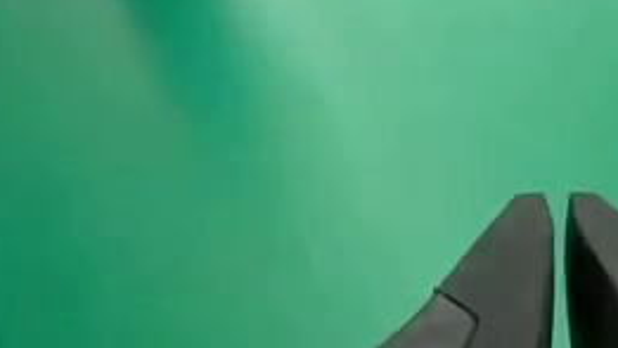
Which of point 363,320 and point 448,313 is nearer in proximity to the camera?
point 448,313

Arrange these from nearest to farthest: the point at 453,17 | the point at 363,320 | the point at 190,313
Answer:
the point at 363,320, the point at 190,313, the point at 453,17

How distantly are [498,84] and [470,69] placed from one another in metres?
0.02

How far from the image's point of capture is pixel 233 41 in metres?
0.43

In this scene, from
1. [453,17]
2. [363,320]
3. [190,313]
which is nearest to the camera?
[363,320]

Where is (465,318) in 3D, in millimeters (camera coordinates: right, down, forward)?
(14, 13, 69)

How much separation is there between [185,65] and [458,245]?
0.21 m

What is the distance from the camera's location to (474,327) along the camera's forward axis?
0.220 feet

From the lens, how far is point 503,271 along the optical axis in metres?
0.08

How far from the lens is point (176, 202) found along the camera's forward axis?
1.090 ft

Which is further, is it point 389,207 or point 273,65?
point 273,65

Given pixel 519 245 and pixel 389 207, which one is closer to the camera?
pixel 519 245

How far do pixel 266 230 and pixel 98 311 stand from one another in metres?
0.06

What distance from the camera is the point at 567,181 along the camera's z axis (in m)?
0.27

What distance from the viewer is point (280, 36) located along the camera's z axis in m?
0.42

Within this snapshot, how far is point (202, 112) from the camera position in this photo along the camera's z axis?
38.0cm

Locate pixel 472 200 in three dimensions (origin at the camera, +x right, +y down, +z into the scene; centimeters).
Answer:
(6.1, 1.0, 28.2)

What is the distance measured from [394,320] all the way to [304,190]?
8.1cm

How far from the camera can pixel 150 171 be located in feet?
1.16

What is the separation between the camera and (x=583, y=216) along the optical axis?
92mm

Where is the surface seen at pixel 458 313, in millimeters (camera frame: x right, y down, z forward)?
(14, 13, 70)

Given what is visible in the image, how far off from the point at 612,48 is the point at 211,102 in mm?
191

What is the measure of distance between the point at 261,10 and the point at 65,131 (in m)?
0.12
